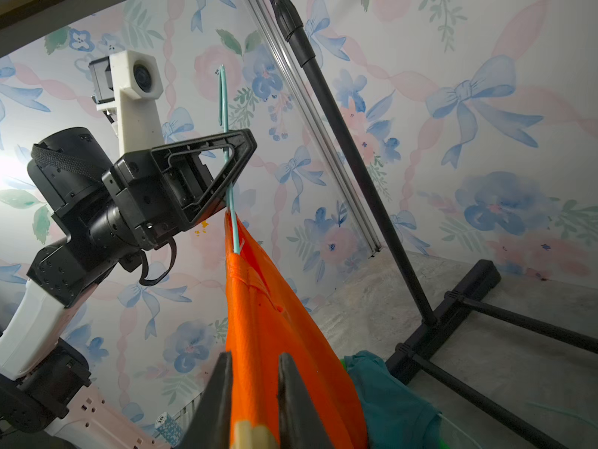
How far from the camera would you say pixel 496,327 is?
Somewhere near 52.1 centimeters.
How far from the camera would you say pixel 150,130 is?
Somewhere near 20.7 centimeters.
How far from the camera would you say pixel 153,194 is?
Somewhere near 18.1 centimeters.
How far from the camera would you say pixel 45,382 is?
Somewhere near 31.0 centimeters.
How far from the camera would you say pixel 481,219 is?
Somewhere near 61.2 centimeters.
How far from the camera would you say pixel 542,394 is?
Somewhere near 41.6 centimeters.
